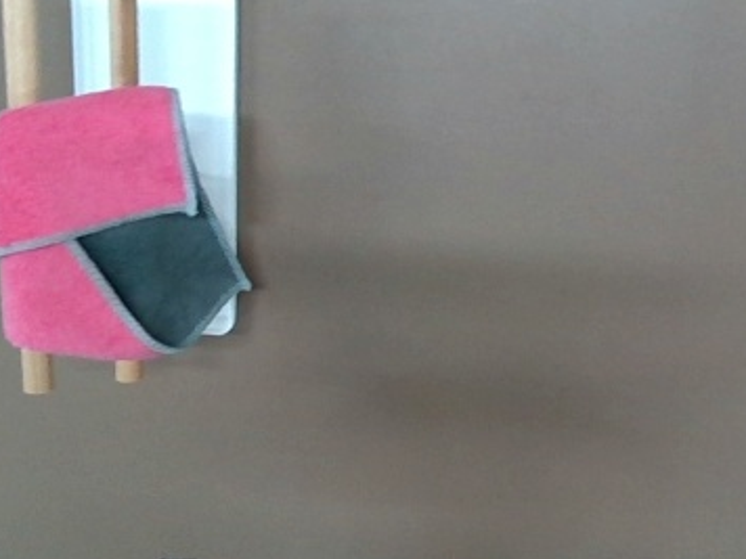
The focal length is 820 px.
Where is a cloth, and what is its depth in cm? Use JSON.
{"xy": [99, 227], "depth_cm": 43.9}
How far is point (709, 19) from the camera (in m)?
0.524
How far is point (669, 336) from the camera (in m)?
0.573
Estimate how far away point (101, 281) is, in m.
0.440
